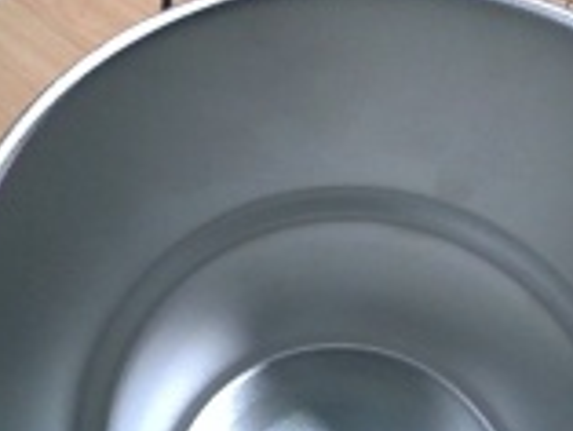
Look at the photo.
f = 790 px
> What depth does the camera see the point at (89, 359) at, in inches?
3.4 inches.
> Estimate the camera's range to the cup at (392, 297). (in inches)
4.5 inches.
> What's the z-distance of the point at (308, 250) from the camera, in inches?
4.2 inches.
